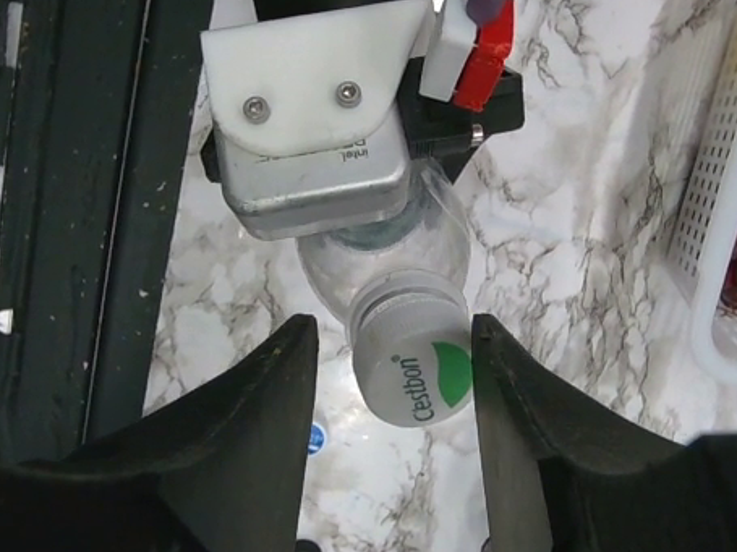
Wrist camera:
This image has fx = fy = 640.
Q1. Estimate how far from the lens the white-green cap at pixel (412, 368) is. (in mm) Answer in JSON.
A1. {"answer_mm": 150}

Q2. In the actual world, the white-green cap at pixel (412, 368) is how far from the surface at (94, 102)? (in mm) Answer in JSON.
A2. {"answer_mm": 315}

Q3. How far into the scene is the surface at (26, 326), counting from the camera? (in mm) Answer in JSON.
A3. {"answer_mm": 419}

